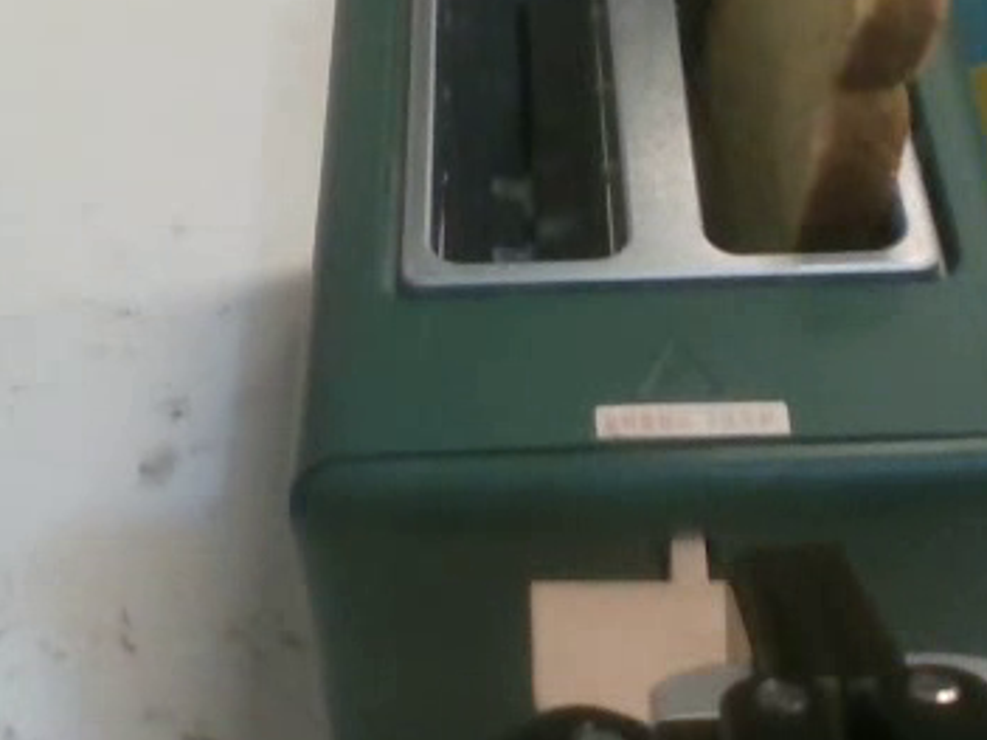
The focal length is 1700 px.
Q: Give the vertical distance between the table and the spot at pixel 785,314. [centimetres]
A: 15.9
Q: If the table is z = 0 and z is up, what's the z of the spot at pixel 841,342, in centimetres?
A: 15.9
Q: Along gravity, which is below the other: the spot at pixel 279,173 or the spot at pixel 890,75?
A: spot at pixel 279,173
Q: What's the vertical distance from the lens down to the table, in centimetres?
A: 36.5
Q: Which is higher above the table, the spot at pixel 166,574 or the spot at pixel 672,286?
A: spot at pixel 672,286
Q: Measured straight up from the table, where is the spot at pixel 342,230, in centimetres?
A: 15.7
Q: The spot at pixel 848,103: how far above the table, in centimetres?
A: 17.4
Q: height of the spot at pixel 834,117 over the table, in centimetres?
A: 17.1
